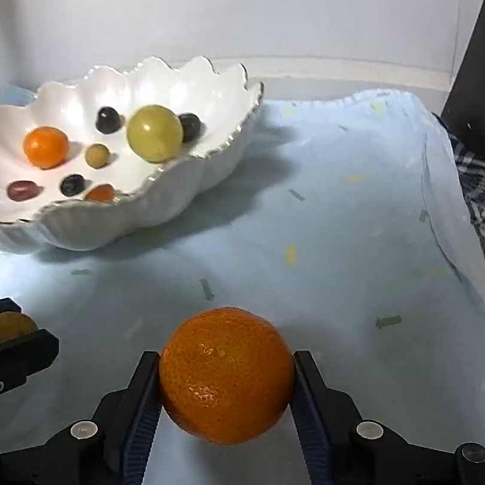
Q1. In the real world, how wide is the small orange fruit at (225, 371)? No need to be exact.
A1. About 4 cm.

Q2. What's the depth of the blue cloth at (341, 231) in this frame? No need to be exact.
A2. It's 23 cm away.

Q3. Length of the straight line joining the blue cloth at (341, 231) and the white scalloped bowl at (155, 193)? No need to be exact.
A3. roughly 12 cm

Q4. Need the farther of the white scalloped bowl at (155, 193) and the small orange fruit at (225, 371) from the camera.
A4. I think the white scalloped bowl.

